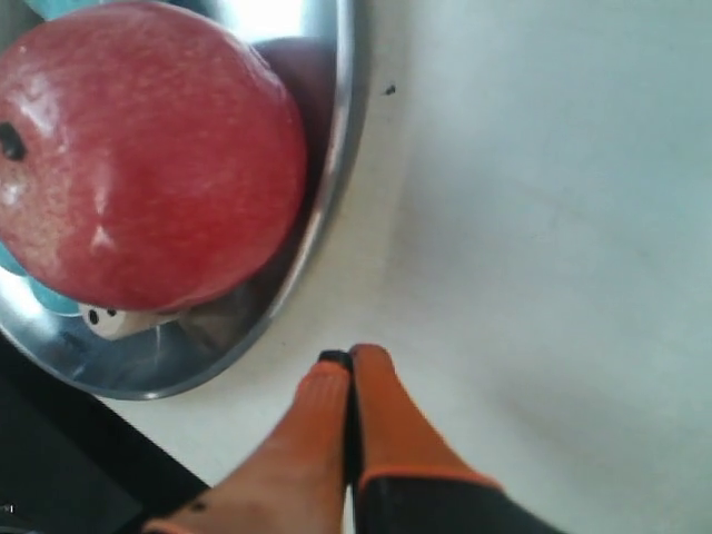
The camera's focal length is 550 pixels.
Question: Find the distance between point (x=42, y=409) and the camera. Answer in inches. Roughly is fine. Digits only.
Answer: 15

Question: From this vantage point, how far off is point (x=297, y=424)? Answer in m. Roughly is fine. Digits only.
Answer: 0.08

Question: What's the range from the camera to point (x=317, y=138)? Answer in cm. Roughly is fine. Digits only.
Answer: 15

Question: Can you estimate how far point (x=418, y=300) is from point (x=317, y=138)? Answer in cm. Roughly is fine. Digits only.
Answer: 5

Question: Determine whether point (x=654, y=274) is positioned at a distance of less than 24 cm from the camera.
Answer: Yes.

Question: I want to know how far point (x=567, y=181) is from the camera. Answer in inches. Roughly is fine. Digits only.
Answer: 5

